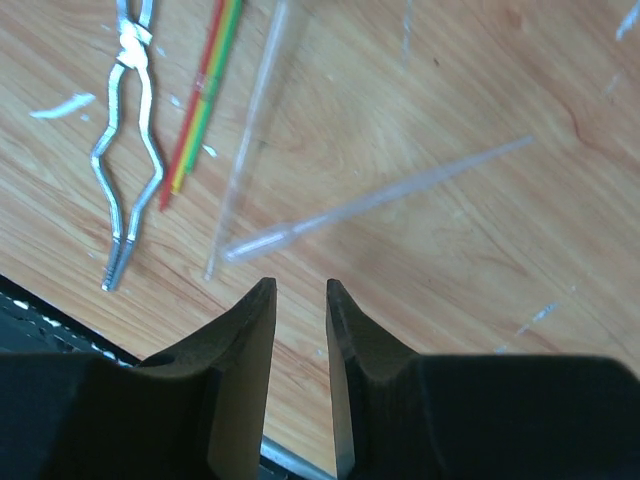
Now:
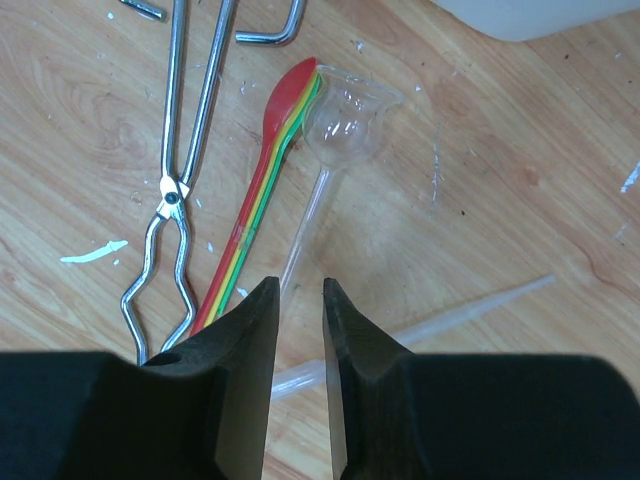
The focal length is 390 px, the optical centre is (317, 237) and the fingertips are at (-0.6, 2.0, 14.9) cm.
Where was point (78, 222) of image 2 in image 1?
[42, 72]
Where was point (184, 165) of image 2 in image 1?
[142, 7]
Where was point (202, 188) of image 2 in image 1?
[162, 34]
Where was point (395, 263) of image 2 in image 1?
[364, 120]
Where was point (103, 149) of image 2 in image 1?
out of view
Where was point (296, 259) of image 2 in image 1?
[259, 113]
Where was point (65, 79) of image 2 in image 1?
out of view
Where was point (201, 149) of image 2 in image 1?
out of view
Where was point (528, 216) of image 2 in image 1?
[508, 67]
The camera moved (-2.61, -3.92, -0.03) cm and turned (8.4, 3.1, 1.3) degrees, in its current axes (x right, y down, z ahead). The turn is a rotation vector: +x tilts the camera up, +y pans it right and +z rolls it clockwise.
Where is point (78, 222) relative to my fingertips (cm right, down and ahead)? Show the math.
In image 1: (42, 72)
Lens distortion: small
With the camera's turn undone = (42, 72) rotated by (-8.4, -3.1, -1.3) degrees = (21, 137)
Parallax in y = 137 − 222 = -85 px
Pixels from centre = 137 − 237 = -100 px
Depth = (focal length × move down − pixels from centre × move ahead) / parallax = (390 × (-3.92) − (-100) × (-0.03)) / (-85) = (-1528.8 − 3) / (-85) = -1531.8 / (-85) = 18.0 cm
Right of the camera = (x − centre x) × depth / focal length = (78 − 317) × 18.0 / 390 = -11.0 cm
Down from the camera = (y − centre y) × depth / focal length = (222 − 237) × 18.0 / 390 = -0.7 cm
Offset = (right, down, depth) − fingertips = (-11.0, -0.7, 18.0) − (-0.6, 2.0, 14.9) = (-10.4, -2.7, 3.1) cm
Would closing now pinch that exact spot? no
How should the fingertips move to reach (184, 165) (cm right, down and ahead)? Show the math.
In image 1: (142, 7)
Lens distortion: small
With the camera's turn undone = (142, 7) rotated by (-8.4, -3.1, -1.3) degrees = (125, 78)
Parallax in y = 78 − 165 = -87 px
Pixels from centre = 78 − 237 = -159 px
Depth = (focal length × move down − pixels from centre × move ahead) / parallax = (390 × (-3.92) − (-159) × (-0.03)) / (-87) = (-1528.8 − 4.77) / (-87) = -1533.57 / (-87) = 17.6 cm
Right of the camera = (x − centre x) × depth / focal length = (184 − 317) × 17.6 / 390 = -6.0 cm
Down from the camera = (y − centre y) × depth / focal length = (165 − 237) × 17.6 / 390 = -3.2 cm
Offset = (right, down, depth) − fingertips = (-6.0, -3.2, 17.6) − (-0.6, 2.0, 14.9) = (-5.4, -5.2, 2.7) cm
Would closing now pinch that exact spot? no
